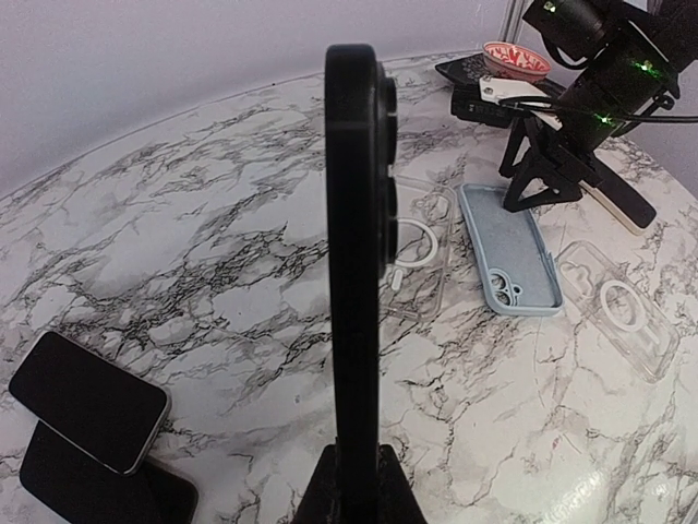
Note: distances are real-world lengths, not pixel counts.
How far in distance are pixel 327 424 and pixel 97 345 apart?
0.200 metres

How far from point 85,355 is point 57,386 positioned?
0.036 meters

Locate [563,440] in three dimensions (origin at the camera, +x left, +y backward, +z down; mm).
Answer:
(-153, -223, 126)

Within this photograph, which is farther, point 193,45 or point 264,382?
point 193,45

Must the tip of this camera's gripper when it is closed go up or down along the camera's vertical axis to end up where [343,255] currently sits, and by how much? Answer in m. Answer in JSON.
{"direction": "up", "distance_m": 0.055}

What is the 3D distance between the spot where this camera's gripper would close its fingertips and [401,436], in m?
0.149

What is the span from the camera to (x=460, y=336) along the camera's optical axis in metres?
0.272

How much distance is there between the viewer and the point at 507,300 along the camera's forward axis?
29.2 centimetres

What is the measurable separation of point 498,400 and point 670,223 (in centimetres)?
38.1

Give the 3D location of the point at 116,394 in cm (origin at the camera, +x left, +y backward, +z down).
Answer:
(17.4, -21.9, 9.1)

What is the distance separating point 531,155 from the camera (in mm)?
289

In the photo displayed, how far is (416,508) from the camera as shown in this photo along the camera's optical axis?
6.3 cm

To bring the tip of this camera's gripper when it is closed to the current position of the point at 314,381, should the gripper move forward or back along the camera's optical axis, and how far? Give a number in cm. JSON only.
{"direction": "forward", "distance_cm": 15.5}

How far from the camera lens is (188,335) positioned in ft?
0.860

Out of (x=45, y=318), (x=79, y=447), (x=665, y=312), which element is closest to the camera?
(x=79, y=447)

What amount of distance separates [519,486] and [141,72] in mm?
617

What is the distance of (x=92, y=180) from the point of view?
0.366m

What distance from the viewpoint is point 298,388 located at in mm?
245

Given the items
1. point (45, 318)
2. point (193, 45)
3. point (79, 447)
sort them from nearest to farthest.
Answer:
point (79, 447) → point (45, 318) → point (193, 45)

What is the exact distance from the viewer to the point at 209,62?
0.449 m

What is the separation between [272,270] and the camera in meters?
0.301

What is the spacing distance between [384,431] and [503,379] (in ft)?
0.319

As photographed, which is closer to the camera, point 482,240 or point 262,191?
point 482,240

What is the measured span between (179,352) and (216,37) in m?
0.431

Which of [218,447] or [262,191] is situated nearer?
[218,447]

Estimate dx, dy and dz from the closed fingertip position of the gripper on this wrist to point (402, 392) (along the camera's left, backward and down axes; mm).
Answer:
(-32, -153, 32)

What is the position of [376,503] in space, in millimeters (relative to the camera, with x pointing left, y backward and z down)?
(-5, -69, 50)
